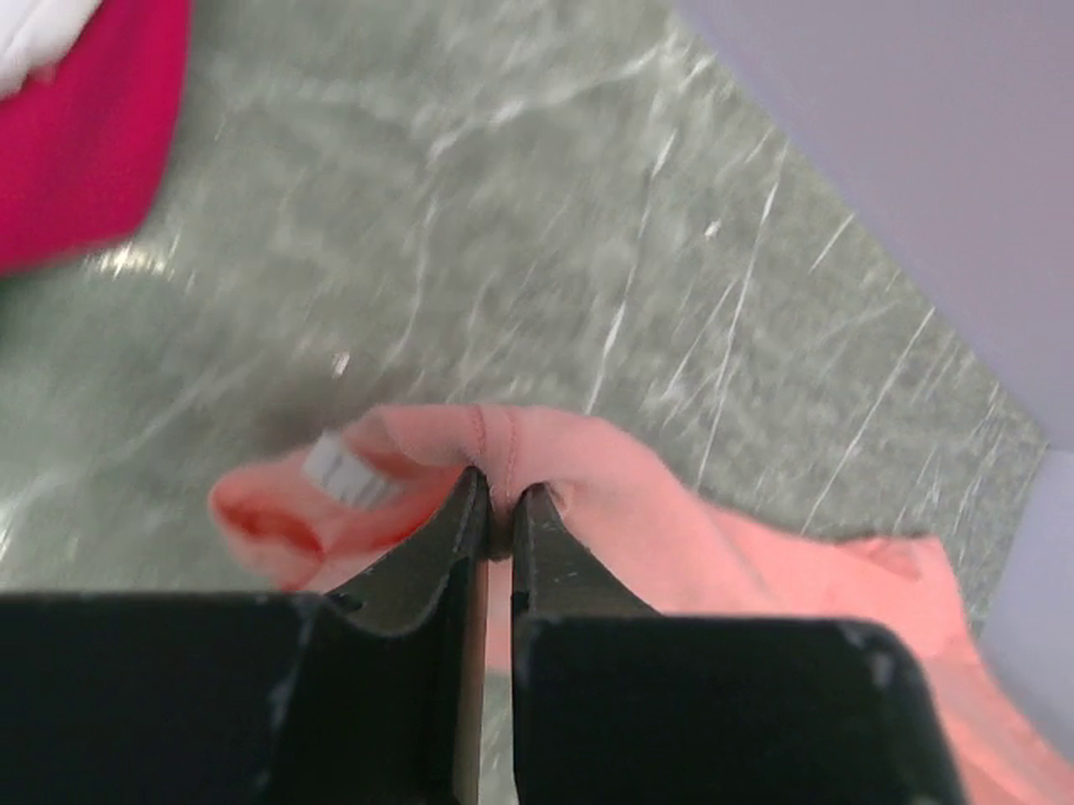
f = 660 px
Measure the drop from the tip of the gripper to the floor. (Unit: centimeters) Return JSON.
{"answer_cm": 18}
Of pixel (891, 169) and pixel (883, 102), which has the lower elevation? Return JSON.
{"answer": "pixel (891, 169)"}
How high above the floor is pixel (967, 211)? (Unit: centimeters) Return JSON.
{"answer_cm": 7}
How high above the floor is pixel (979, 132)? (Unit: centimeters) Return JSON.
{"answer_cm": 11}
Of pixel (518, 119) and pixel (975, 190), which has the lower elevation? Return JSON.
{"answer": "pixel (518, 119)"}
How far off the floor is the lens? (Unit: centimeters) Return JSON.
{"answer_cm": 31}
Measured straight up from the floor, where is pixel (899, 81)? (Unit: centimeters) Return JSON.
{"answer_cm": 8}
